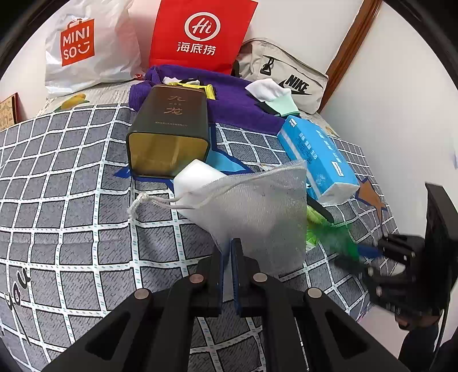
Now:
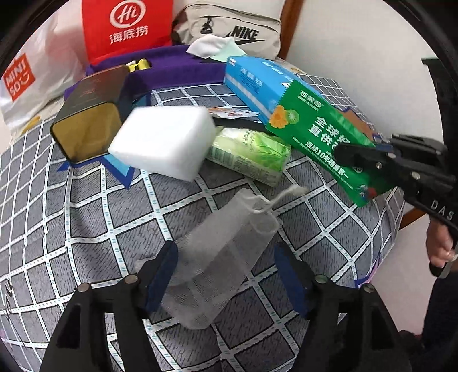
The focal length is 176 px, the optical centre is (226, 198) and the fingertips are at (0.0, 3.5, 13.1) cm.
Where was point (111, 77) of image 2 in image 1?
[199, 107]
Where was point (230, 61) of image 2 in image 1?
[290, 120]
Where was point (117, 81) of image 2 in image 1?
[204, 115]
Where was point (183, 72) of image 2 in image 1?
[247, 116]
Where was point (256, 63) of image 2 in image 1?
[312, 130]
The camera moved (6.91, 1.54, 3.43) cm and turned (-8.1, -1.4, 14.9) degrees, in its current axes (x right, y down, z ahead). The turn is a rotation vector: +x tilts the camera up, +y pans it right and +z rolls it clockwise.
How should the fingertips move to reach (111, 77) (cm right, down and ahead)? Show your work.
In image 1: (199, 107)
Lens distortion: too large to triangulate
Depth ≈ 13.2 cm
Right of the camera ≈ -13.0 cm
Down from the camera ≈ -13.7 cm
From the fingertips = (right, down, depth) − fingertips = (-13.0, -13.7, 13.2) − (0.0, 3.5, 13.1) = (-13.0, -17.2, 0.1) cm
Is that point where the fingertips would close? no
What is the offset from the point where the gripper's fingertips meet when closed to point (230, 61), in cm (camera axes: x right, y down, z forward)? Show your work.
In image 1: (290, 120)
Lens distortion: too large to triangulate
Depth ≈ 21.1 cm
Right of the camera ≈ 0.6 cm
Down from the camera ≈ -21.3 cm
From the fingertips = (right, down, depth) − fingertips = (0.6, -21.3, 21.1) − (0.0, 3.5, 13.1) = (0.6, -24.8, 8.0) cm
Is that point where the fingertips would close? no
